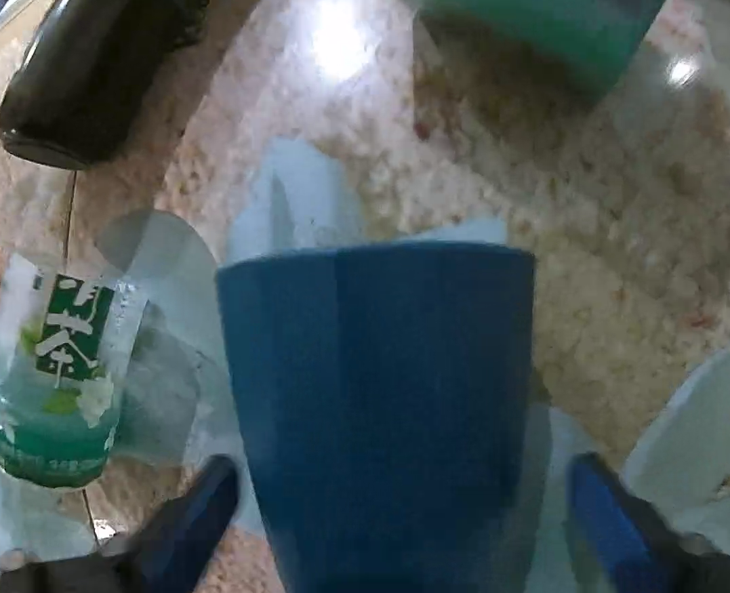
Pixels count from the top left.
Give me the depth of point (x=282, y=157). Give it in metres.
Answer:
0.179 m.
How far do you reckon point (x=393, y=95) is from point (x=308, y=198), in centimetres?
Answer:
6.0 cm.
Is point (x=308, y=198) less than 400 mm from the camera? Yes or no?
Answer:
Yes.
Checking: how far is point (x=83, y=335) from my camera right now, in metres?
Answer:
0.153 m.
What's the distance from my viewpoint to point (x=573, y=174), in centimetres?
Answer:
15.3 cm.
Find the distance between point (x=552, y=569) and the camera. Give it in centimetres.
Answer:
13.5 cm.
